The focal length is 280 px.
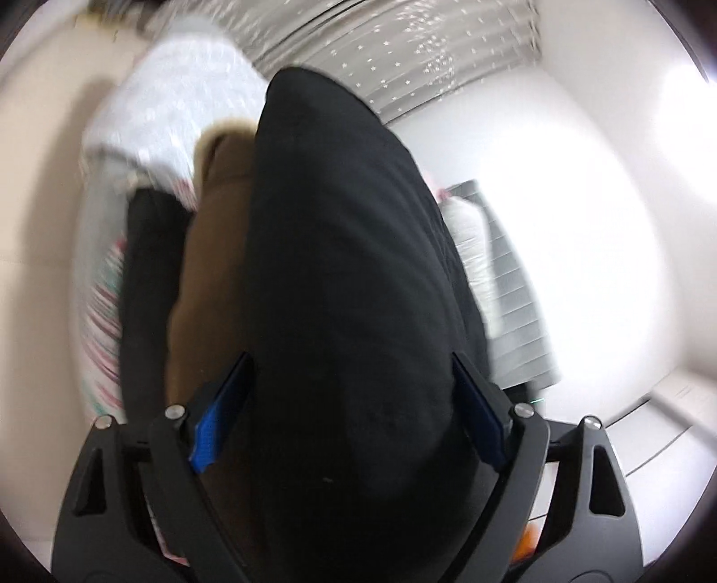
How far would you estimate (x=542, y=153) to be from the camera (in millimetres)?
1741

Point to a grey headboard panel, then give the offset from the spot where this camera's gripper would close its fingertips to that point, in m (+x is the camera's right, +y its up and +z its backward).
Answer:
(516,287), offset (1.141, 0.033, -1.538)

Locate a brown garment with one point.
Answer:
(211, 251)

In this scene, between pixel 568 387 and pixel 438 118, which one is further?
pixel 438 118

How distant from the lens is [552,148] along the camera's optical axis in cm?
170.0

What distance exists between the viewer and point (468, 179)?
79.01 inches

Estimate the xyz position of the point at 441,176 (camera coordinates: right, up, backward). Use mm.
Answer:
(757, 923, -2094)

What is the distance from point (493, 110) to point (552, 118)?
60.6 cm

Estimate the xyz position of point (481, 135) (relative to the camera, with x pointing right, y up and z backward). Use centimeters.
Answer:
(114.0, 132.8, -195.2)

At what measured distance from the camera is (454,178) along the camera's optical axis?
6.730ft

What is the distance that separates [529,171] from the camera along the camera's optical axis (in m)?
1.798

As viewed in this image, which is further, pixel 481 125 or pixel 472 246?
pixel 481 125

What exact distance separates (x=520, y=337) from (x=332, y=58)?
2.314 meters

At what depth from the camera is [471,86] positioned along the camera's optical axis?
1961 mm

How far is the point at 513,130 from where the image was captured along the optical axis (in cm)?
183.9

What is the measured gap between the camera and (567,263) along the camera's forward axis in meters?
1.657

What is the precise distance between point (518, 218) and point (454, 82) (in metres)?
1.363

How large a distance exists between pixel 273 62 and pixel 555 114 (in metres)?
2.452

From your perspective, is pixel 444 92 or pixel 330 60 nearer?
pixel 330 60
